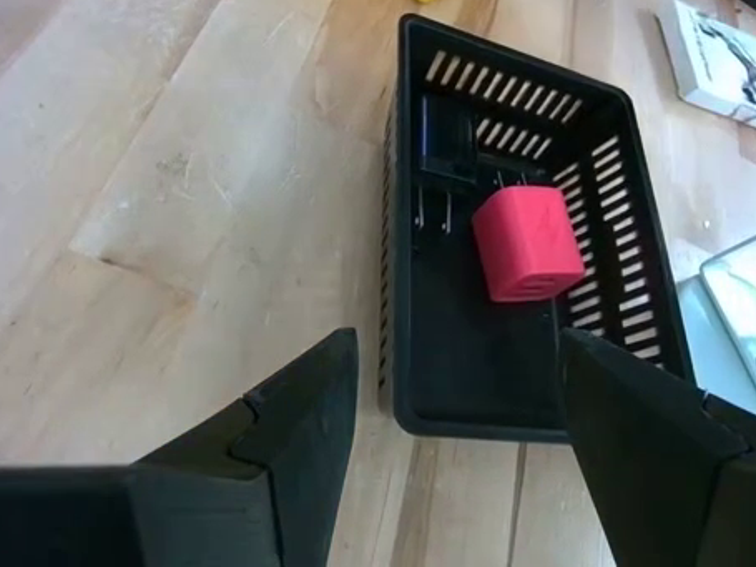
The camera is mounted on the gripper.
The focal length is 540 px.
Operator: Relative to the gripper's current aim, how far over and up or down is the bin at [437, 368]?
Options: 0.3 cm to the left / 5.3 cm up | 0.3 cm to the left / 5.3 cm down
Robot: 0.3 cm to the left / 5.3 cm down
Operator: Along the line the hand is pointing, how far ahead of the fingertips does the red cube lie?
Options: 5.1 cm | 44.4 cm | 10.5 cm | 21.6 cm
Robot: 10.5 cm
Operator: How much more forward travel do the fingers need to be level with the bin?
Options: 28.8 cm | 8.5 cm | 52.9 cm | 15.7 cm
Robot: 8.5 cm
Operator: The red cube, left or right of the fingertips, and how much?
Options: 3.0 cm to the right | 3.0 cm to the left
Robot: 3.0 cm to the right
